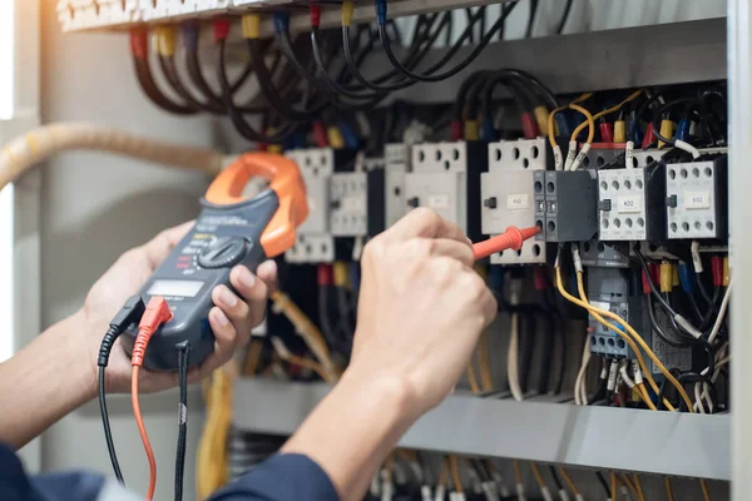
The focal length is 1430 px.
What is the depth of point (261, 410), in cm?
139.9
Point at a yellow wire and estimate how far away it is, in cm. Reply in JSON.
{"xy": [637, 340], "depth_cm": 112.1}
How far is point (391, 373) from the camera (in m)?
0.95
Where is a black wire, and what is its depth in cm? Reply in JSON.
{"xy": [108, 427], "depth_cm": 111.2}
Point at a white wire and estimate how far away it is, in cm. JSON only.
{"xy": [514, 360], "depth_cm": 125.0}
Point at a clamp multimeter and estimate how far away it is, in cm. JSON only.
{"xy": [223, 251], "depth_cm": 118.1}
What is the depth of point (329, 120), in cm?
137.9
